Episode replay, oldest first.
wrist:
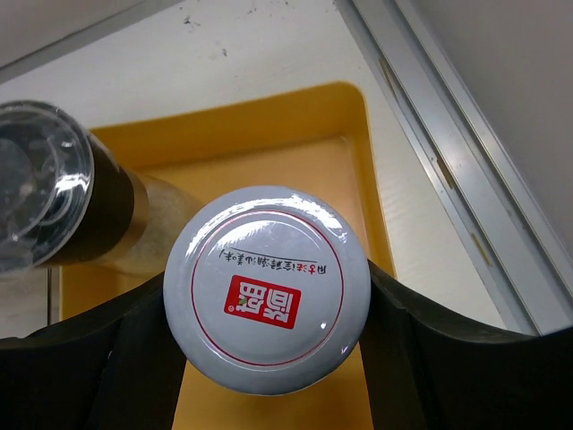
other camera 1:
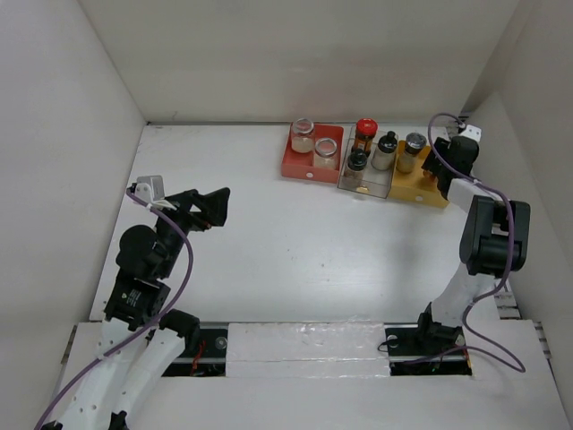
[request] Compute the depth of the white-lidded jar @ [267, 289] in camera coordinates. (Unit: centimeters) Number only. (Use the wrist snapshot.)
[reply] 9.7
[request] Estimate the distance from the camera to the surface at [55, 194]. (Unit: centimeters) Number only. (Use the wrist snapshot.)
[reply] 11.9
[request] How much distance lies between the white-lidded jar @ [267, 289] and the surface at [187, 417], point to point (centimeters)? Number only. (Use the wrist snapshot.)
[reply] 18.0
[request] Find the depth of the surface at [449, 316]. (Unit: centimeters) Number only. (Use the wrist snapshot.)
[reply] 8.3
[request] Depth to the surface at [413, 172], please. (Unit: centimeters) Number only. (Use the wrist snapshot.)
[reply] 24.3
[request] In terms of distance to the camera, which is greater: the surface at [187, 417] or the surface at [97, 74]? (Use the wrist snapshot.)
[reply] surface at [97, 74]
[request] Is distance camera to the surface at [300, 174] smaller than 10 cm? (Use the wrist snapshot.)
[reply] no
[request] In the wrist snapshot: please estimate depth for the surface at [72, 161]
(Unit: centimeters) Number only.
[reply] 12.1
